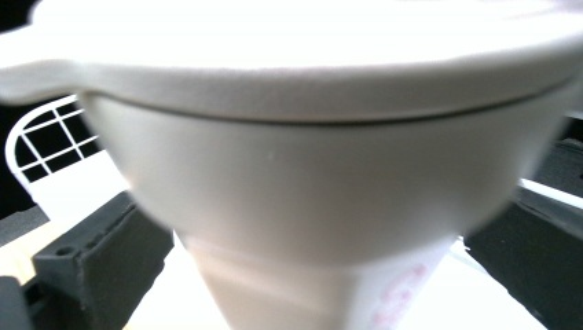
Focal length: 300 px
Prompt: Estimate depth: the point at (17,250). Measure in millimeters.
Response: approx. 423 millimeters

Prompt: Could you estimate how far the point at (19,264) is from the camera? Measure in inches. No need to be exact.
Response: approx. 16 inches

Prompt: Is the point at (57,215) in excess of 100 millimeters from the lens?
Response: yes

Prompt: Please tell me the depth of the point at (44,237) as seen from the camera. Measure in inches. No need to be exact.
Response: approx. 17 inches

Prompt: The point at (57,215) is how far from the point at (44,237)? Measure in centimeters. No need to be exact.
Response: approx. 31 centimeters

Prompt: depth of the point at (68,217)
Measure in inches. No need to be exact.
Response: approx. 8 inches

